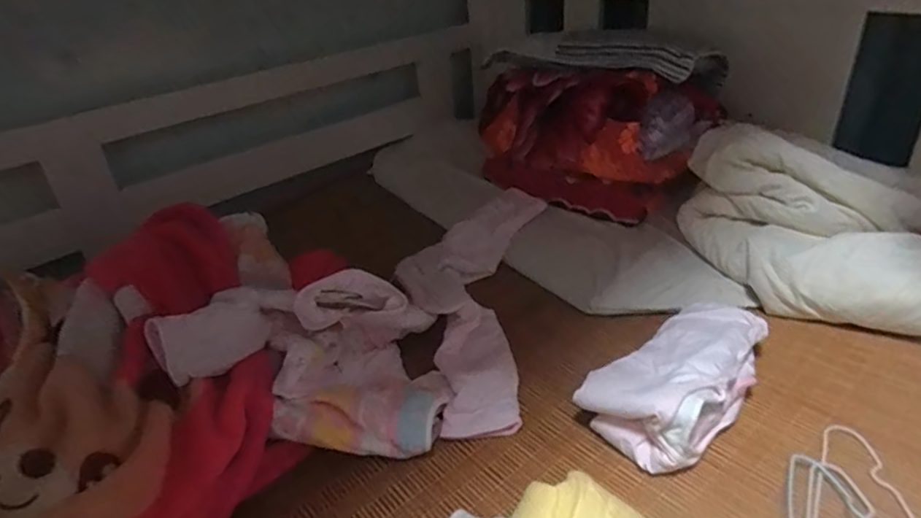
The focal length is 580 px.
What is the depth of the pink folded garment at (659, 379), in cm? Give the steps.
Edges: (751, 311), (619, 452)
Physical size ~ 23.8 cm
Size in pixels = sqrt((751 - 619)**2 + (452 - 311)**2) = 193 px
Depth = focal length * physical size / size in pixels = 580 * 23.8 / 193 = 71.5 cm
